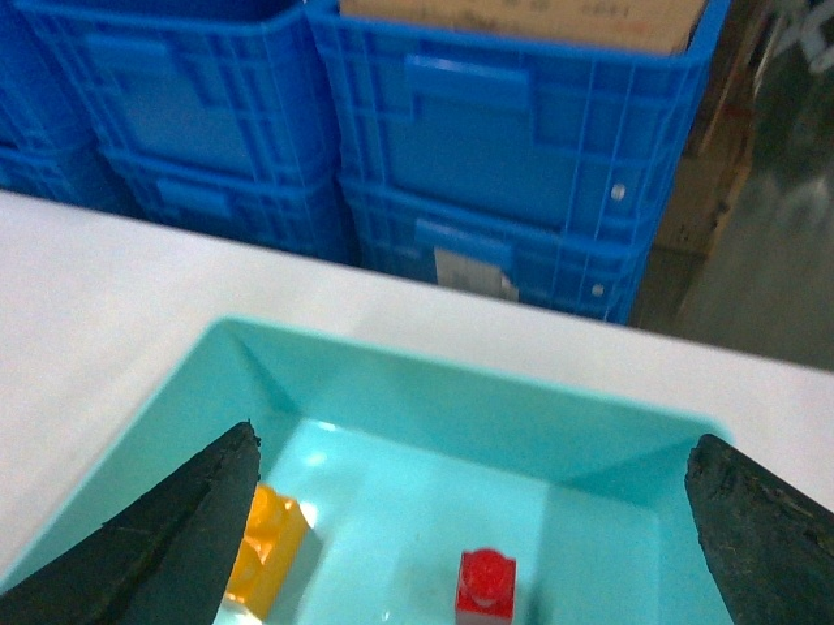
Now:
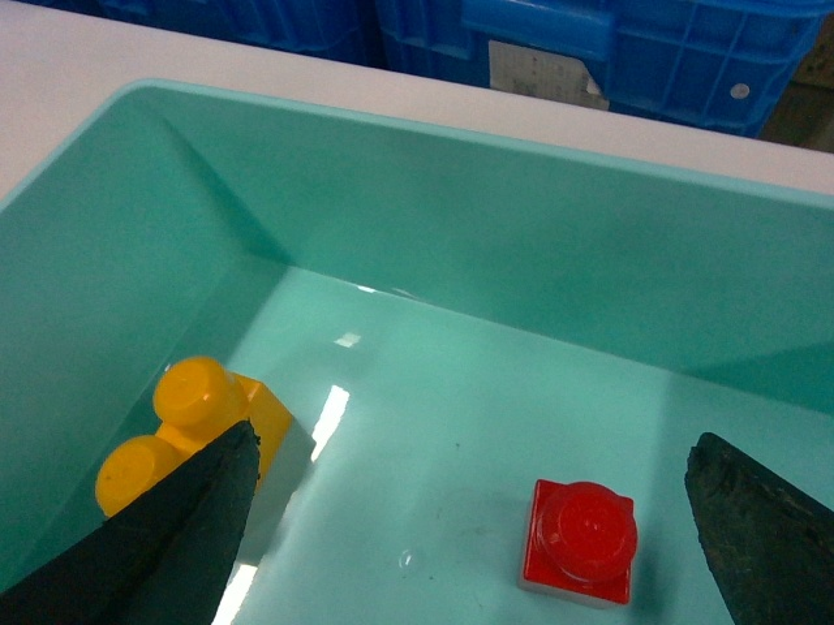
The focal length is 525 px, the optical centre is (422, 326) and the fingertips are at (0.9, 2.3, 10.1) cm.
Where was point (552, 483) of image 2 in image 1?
[468, 551]
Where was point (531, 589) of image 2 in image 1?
[460, 619]
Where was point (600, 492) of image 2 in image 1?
[494, 553]
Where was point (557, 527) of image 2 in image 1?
[470, 574]
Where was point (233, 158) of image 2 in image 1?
[274, 357]
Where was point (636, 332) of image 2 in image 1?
[527, 460]
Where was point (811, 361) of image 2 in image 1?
[628, 472]
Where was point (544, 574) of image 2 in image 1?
[465, 606]
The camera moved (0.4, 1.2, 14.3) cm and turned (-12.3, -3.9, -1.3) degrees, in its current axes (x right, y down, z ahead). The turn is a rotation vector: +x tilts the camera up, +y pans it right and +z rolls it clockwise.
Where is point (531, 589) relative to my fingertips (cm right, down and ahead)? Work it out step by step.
In image 1: (460, 619)
Lens distortion: small
With the camera's turn undone = (460, 619) rotated by (12.3, 3.9, 1.3) degrees = (486, 488)
Parallax in y = 488 - 589 = -101 px
Pixels from centre = 488 - 326 = 162 px
Depth = (focal length * move down - pixels from centre * move ahead) / parallax = (525 * 1.2 - 162 * 14.3) / (-101) = (630 - 2316.6) / (-101) = -1686.6 / (-101) = 16.7 cm
Right of the camera = (x - centre x) * depth / focal length = (531 - 422) * 16.7 / 525 = 3.5 cm
Down from the camera = (y - centre y) * depth / focal length = (589 - 326) * 16.7 / 525 = 8.4 cm
Offset = (right, down, depth) - fingertips = (3.5, 8.4, 16.7) - (0.9, 2.3, 10.1) = (2.6, 6.1, 6.6) cm
Would the fingertips close on that exact spot? no
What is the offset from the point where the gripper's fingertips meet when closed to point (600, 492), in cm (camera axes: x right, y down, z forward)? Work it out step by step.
In image 1: (494, 553)
Lens distortion: small
With the camera's turn undone = (494, 553) rotated by (12.3, 3.9, 1.3) degrees = (521, 432)
Parallax in x = 521 - 600 = -79 px
Pixels from centre = 521 - 422 = 99 px
Depth = (focal length * move right - pixels from centre * move ahead) / parallax = (525 * 0.4 - 99 * 14.3) / (-79) = (210 - 1415.7) / (-79) = -1205.7 / (-79) = 15.3 cm
Right of the camera = (x - centre x) * depth / focal length = (600 - 422) * 15.3 / 525 = 5.2 cm
Down from the camera = (y - centre y) * depth / focal length = (492 - 326) * 15.3 / 525 = 4.8 cm
Offset = (right, down, depth) - fingertips = (5.2, 4.8, 15.3) - (0.9, 2.3, 10.1) = (4.3, 2.5, 5.2) cm
Would the fingertips close on that exact spot? no
